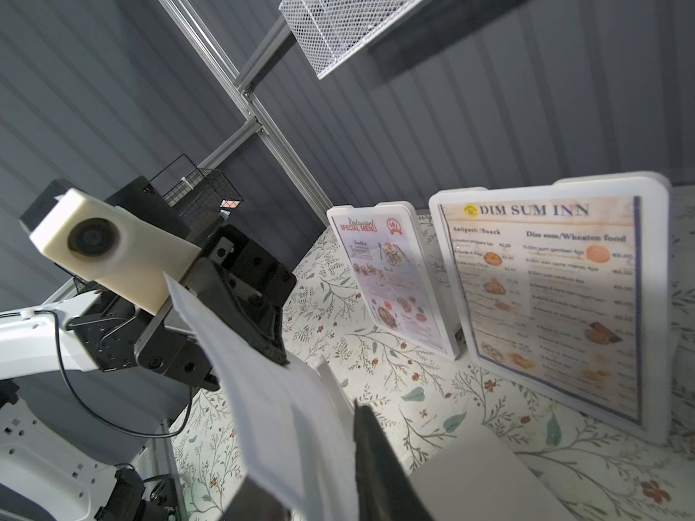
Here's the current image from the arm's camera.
How big is the sideways gap from the hand to the DIM SUM INN menu at x=545, y=257, and which way? I need it in cm.
17.8 centimeters to the right.
How far in the gripper's pointing direction does the DIM SUM INN menu at x=545, y=257 lie beyond the fingertips? I need it in cm.
About 15.5 centimeters along the axis.
